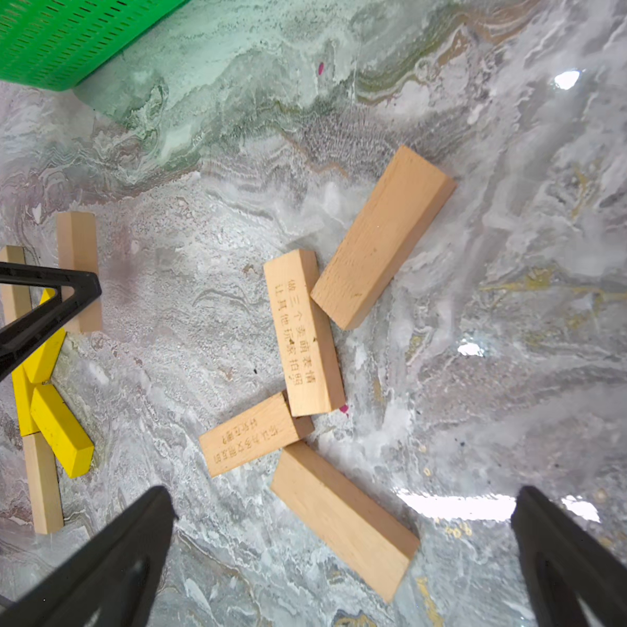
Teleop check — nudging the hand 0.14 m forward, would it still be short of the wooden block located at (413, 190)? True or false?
False

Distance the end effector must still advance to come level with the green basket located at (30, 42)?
The green basket located at (30, 42): 21.1 cm.

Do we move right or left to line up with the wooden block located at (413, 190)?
Hmm, right.

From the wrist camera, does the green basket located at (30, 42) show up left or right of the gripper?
Looks like left.

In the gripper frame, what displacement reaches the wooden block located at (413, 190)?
Go 2.9 cm to the right, 6.4 cm up and 8.3 cm forward.

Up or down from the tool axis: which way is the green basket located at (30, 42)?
In gripper coordinates, pointing straight at the green basket located at (30, 42) requires the gripper to move up.

